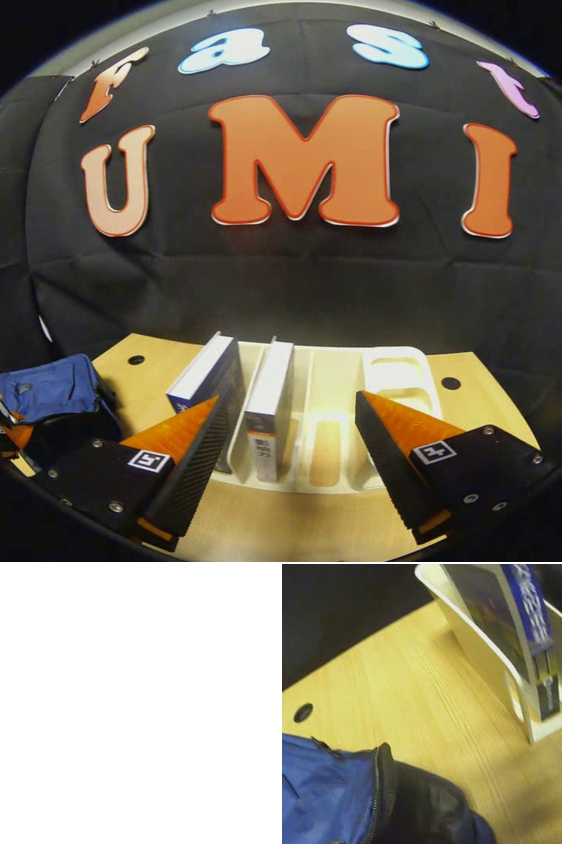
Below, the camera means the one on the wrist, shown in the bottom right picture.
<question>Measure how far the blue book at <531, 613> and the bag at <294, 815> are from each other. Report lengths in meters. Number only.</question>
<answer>0.357</answer>
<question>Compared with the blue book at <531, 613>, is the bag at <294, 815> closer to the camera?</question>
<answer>Nope</answer>
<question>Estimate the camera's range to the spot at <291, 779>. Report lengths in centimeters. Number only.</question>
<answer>32.8</answer>
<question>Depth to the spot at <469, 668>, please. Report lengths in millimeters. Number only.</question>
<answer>502</answer>
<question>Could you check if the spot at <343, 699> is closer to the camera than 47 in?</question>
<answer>Yep</answer>
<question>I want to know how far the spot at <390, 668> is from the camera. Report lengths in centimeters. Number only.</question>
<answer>58.7</answer>
